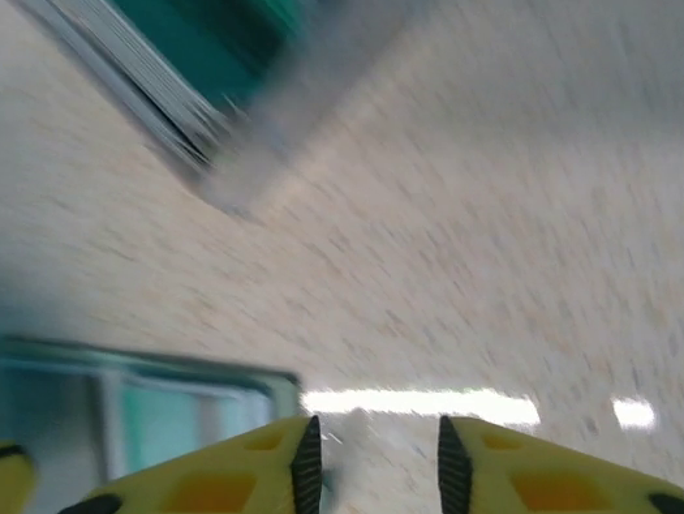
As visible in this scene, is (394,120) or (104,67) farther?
(394,120)

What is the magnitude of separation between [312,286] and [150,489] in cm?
13.3

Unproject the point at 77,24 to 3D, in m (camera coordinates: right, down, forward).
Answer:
(-0.069, -0.061, 0.136)

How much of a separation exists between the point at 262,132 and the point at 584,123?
112 mm

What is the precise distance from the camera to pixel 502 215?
17.1 centimetres

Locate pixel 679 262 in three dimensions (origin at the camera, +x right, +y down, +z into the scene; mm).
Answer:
(109, 2, 158)

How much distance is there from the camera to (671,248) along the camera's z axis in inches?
6.21

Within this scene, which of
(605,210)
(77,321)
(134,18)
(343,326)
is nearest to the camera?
(134,18)

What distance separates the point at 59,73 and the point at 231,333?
0.412ft

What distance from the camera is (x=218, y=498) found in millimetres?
72

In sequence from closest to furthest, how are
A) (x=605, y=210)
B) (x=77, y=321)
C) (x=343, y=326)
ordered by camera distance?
(x=605, y=210), (x=343, y=326), (x=77, y=321)

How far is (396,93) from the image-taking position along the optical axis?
17.3 centimetres

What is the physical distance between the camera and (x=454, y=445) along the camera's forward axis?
3.02 inches

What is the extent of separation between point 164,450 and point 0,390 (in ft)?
0.312

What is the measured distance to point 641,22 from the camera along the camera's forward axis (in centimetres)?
14.8

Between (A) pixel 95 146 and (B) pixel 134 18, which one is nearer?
(B) pixel 134 18

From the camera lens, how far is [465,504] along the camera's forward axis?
6.9 centimetres

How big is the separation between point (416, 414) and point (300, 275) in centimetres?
6.9

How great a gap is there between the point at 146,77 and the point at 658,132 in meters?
0.150

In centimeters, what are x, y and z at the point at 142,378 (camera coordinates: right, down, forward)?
(-8.4, 5.1, 22.0)

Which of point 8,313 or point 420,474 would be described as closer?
point 420,474

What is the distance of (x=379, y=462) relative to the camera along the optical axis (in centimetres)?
20.4

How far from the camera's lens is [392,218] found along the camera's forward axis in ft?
0.599
